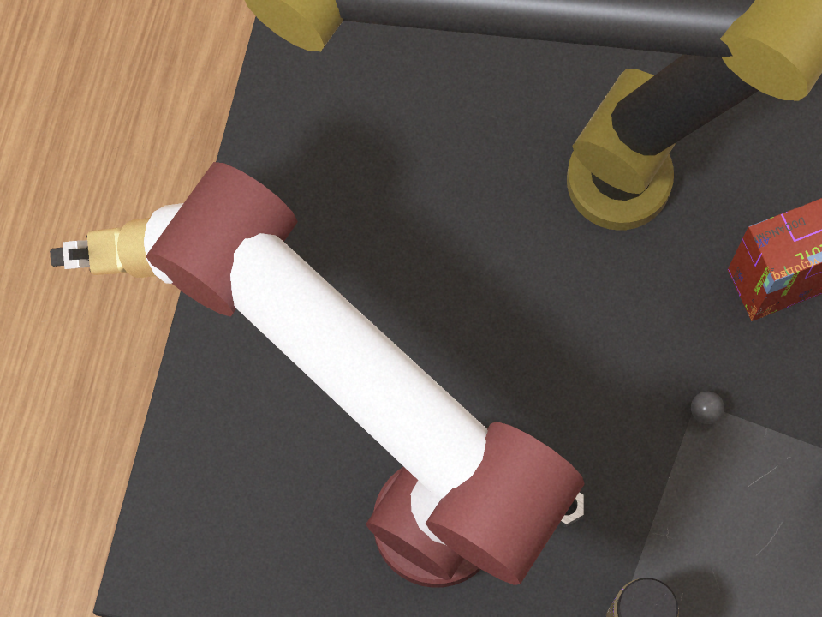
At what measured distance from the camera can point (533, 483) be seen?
1.983 metres

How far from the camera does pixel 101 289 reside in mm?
3232

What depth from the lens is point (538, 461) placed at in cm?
198.7

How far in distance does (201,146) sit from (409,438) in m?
1.369

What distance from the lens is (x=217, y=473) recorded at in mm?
2374

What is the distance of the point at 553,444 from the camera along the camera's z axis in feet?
7.822

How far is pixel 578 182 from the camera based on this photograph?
243.6 centimetres

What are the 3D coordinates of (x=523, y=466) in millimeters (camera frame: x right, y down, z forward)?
(106, 149, 1986)

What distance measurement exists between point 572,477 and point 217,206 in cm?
44.6

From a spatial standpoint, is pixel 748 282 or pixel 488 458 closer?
pixel 488 458

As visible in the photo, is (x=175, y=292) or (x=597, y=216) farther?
(x=175, y=292)

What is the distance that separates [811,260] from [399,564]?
1.824 ft

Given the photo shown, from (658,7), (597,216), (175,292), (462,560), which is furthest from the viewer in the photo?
(175,292)

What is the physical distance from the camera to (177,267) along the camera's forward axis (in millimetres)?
2099

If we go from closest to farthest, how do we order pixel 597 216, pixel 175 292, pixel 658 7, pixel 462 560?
pixel 658 7
pixel 462 560
pixel 597 216
pixel 175 292

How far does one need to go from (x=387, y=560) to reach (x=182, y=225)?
46.3 cm

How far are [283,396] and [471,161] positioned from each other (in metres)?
0.357

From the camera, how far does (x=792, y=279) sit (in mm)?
2302

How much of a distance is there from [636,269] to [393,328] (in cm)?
29.0

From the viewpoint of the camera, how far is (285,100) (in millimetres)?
2502

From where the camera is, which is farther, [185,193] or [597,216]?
[185,193]

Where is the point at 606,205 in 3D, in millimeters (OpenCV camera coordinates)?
(225, -119, 2428)

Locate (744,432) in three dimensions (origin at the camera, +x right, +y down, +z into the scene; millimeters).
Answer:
(378, 140, 2388)
